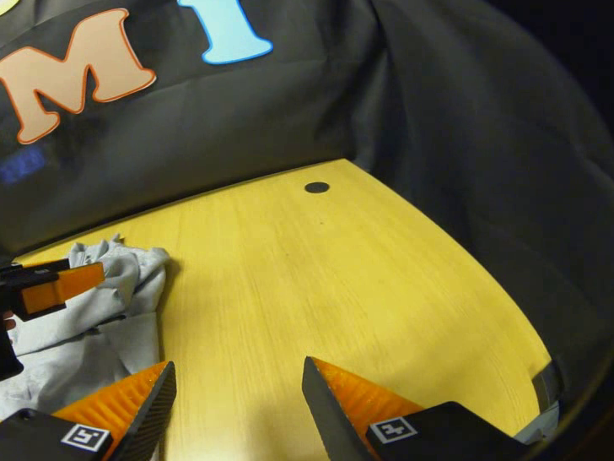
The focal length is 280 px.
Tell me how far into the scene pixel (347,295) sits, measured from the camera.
0.334 metres
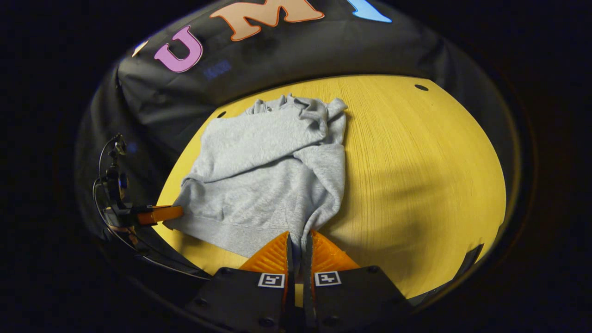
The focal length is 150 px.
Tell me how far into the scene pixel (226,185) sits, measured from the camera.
0.275 metres
